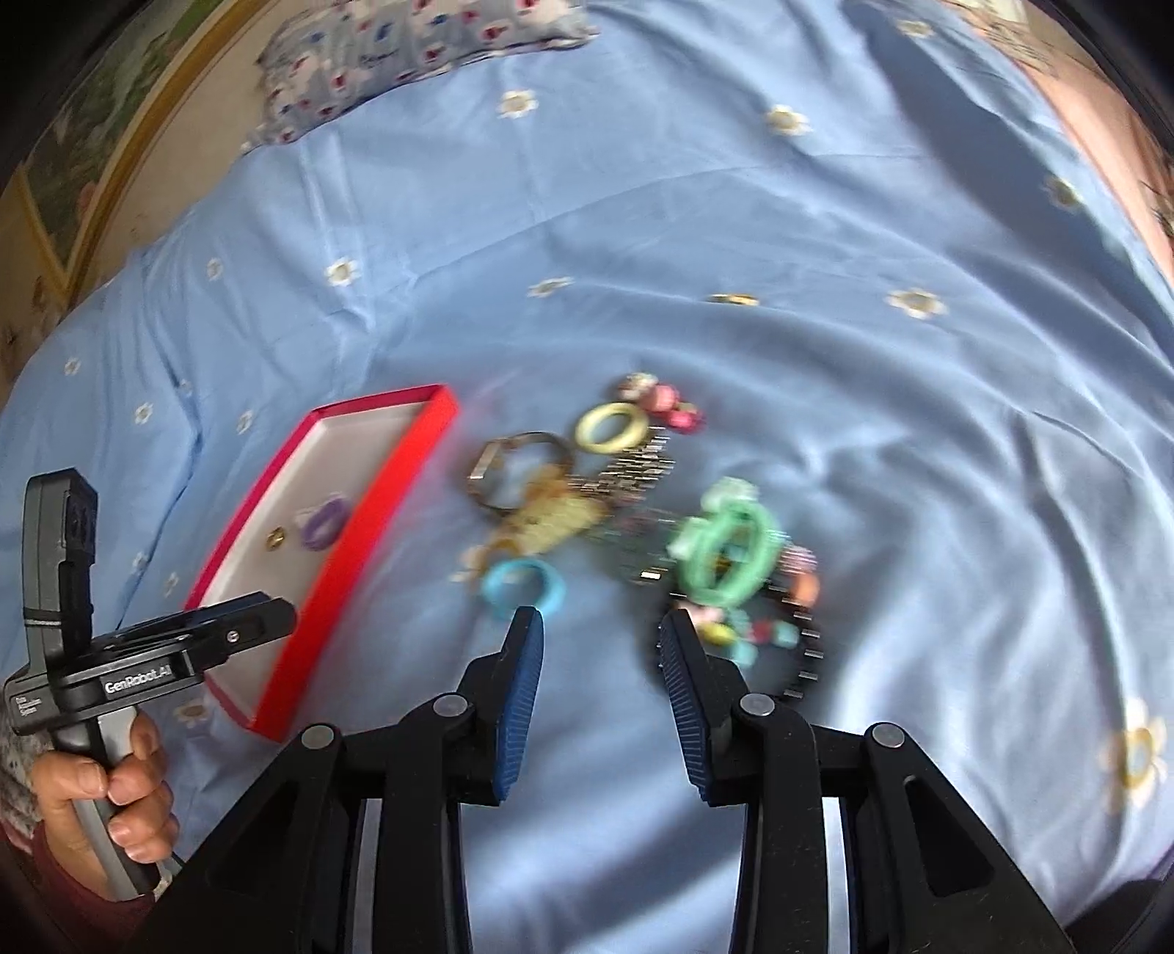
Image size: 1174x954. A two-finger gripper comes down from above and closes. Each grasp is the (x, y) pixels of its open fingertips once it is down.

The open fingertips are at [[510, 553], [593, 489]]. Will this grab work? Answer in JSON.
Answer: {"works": true}

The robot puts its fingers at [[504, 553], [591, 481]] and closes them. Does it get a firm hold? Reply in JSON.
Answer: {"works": true}

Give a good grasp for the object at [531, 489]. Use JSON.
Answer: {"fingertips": [[502, 555], [602, 488]]}

